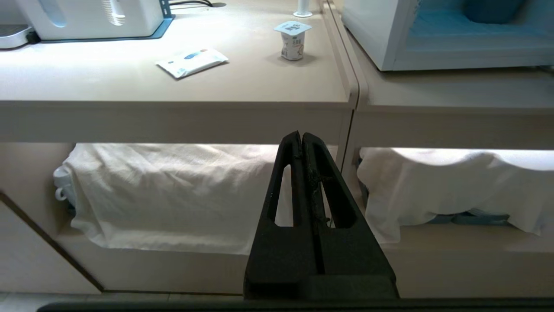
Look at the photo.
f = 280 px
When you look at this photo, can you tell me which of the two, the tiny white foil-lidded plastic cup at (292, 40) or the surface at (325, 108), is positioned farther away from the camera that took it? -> the tiny white foil-lidded plastic cup at (292, 40)
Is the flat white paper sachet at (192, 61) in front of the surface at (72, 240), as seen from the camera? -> yes
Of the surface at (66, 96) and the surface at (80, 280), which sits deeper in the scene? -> The farther one is the surface at (80, 280).
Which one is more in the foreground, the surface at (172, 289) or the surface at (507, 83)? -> Closer: the surface at (507, 83)
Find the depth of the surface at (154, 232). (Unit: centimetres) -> I'd say 85.8 cm.
